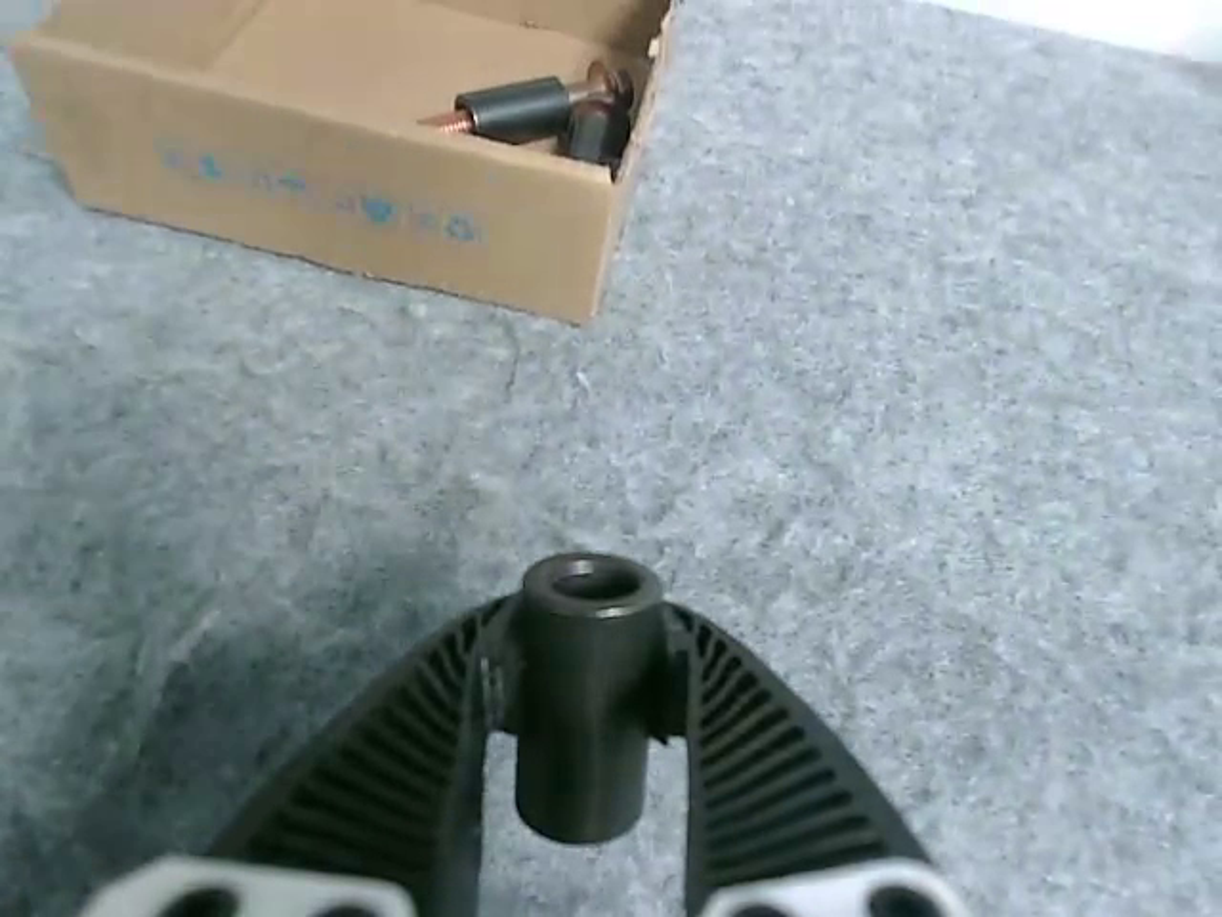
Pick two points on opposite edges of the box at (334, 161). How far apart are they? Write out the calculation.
Real span ≈ 15.7 cm
Edge pixels: (58, 161), (636, 161)
Apparent span = 636 - 58 = 578 px
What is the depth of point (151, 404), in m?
0.213
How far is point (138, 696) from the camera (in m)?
0.174
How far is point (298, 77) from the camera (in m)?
0.292
